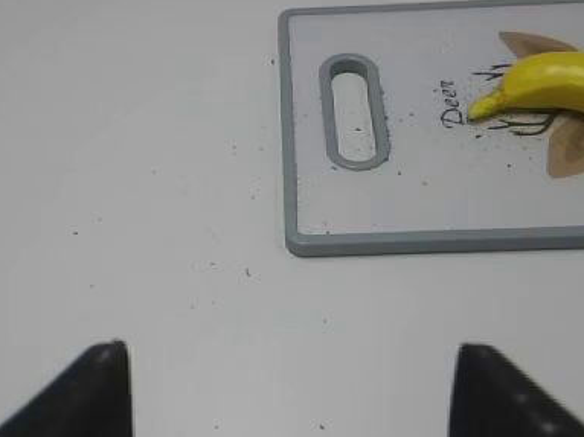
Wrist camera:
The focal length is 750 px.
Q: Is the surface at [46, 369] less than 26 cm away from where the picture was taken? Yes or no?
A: no
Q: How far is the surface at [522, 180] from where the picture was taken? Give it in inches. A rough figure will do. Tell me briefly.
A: The camera is separated from the surface at [522, 180] by 18 in.
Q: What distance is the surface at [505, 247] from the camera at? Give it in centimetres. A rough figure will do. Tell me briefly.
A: The surface at [505, 247] is at a depth of 42 cm.
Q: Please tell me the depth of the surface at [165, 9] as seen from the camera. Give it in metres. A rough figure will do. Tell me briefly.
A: The surface at [165, 9] is at a depth of 0.58 m.
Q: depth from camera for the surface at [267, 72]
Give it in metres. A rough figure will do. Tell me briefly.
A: The surface at [267, 72] appears at a camera distance of 0.53 m.
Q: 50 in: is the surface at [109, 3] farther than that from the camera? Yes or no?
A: no
